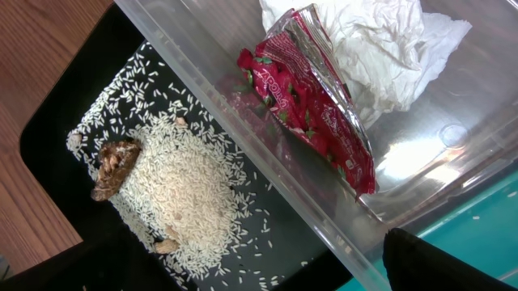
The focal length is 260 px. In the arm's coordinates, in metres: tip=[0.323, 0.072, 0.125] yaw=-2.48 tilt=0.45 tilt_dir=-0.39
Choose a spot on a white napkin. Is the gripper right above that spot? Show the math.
White napkin: pixel (396, 41)
Where the gripper would land: (294, 176)
Error right in the picture ~ 0.066 m
Error up in the picture ~ 0.094 m
Picture right, in the arm's axes = (cos(yaw), sin(yaw)) = (cos(-2.48), sin(-2.48)) = (-0.789, -0.614)
Picture up, in the arm's axes = (-sin(yaw), cos(yaw)) = (0.614, -0.789)
Move = error right * picture right + error up * picture up = 0.066 * (-0.789, -0.614) + 0.094 * (0.614, -0.789) = (0.006, -0.115) m
Target = tip + move = (0.323, 0.072) + (0.006, -0.115) = (0.329, -0.043) m
Length of the move = sqrt(0.006**2 + (-0.115)**2) = 0.115 m
Lined up (within 0.02 m)? 0.115 >= 0.02, so no
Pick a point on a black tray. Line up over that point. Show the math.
Black tray: pixel (114, 41)
Where the gripper would land: (294, 176)
Error right in the picture ~ -0.156 m
Error up in the picture ~ 0.114 m
Picture right, in the arm's axes = (cos(yaw), sin(yaw)) = (cos(-2.48), sin(-2.48)) = (-0.789, -0.614)
Picture up, in the arm's axes = (-sin(yaw), cos(yaw)) = (0.614, -0.789)
Move = error right * picture right + error up * picture up = -0.156 * (-0.789, -0.614) + 0.114 * (0.614, -0.789) = (0.193, 0.006) m
Target = tip + move = (0.323, 0.072) + (0.193, 0.006) = (0.516, 0.078) m
Length of the move = sqrt(0.193**2 + 0.006**2) = 0.193 m
Lined up before moving (within 0.02 m)? 0.193 >= 0.02, so no
